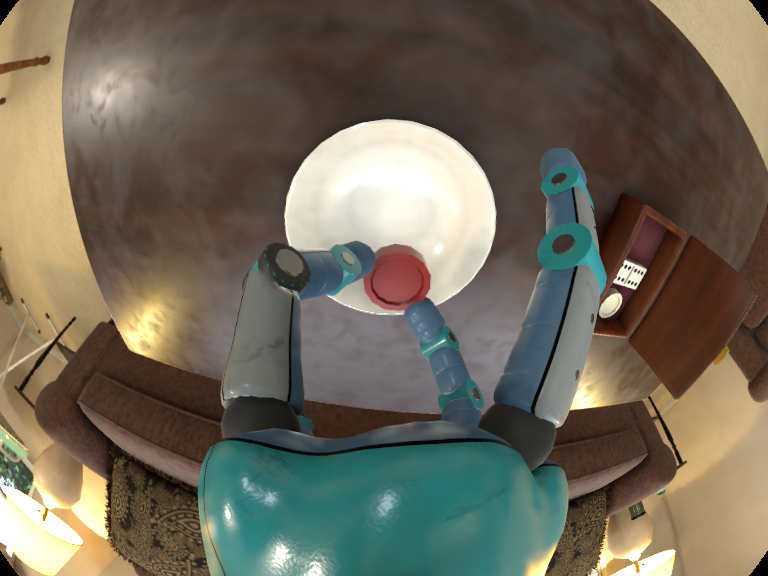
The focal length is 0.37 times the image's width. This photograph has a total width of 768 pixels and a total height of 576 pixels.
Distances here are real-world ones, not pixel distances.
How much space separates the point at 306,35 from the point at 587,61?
0.598ft

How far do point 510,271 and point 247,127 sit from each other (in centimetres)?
21.7

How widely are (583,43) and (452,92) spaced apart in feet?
0.36

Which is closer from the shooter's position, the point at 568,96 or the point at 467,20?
the point at 467,20

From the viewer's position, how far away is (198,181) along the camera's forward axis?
0.17 meters

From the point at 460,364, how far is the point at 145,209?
0.872 ft

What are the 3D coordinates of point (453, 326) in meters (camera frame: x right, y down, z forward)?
(0.061, 0.034, 0.239)

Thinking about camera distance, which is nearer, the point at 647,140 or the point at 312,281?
the point at 312,281

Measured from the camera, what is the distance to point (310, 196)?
151mm

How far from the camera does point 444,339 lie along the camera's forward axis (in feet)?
0.39

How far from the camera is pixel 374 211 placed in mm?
175

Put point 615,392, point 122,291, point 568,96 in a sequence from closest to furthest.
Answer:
point 568,96 → point 122,291 → point 615,392

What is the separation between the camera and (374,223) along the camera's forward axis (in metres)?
0.18

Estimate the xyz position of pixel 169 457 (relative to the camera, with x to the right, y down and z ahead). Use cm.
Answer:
(-50.4, 39.8, 43.6)

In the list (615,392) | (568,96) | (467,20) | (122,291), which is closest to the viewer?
(467,20)

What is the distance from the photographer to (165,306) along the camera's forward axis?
235mm

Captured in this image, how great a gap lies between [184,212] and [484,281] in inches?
9.69

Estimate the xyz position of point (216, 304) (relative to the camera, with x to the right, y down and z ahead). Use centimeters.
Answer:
(-15.7, 1.5, 23.1)

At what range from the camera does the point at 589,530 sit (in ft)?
1.79

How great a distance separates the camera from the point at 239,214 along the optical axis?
0.18 m

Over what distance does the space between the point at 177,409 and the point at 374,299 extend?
2.350 feet

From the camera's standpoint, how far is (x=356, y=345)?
0.25 meters

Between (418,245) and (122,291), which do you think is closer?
(418,245)
